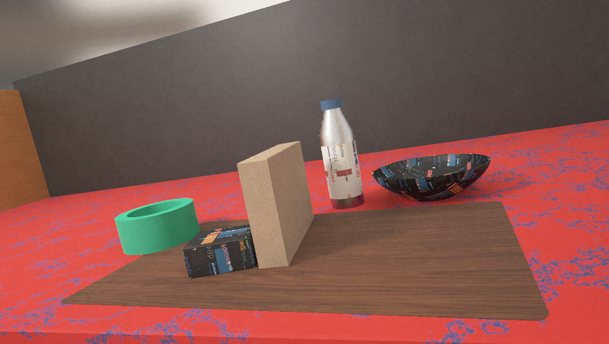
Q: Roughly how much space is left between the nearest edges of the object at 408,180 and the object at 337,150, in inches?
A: about 0.7in
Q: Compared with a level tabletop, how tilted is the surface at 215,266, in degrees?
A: about 90 deg
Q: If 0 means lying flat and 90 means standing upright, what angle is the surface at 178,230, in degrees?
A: about 90 deg
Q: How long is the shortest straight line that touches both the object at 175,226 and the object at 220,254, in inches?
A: about 3.6in
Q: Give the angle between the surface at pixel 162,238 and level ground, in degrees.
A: about 90 deg
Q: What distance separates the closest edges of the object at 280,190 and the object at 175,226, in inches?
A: about 5.5in
